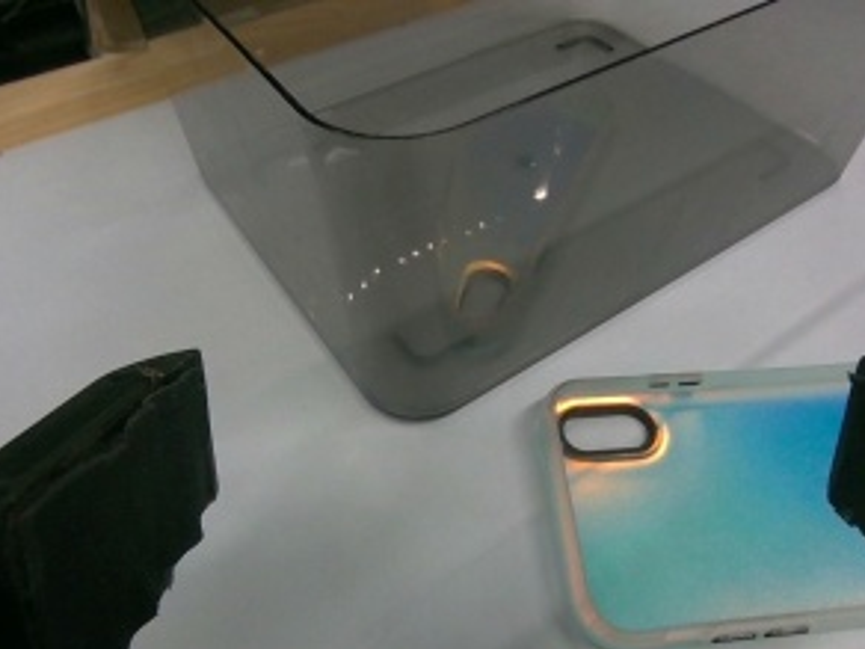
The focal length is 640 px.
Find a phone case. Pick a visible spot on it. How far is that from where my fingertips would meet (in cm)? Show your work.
Where the fingertips would meet: pixel (520, 393), depth ≈ 11.2 cm
Phone case: pixel (712, 552), depth ≈ 16.8 cm
Ahead = object depth - fingertip depth = 16.8 - 11.2 = 5.6 cm
Right of the fingertips ≈ 5.6 cm
Down from the fingertips ≈ 4.5 cm
Straight-line distance = sqrt(ahead^2 + right^2 + down^2) = sqrt(5.6^2 + 5.6^2 + 4.5^2) = 9.1 cm
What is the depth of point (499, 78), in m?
0.304
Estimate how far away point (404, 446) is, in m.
0.186
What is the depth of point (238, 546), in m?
0.168
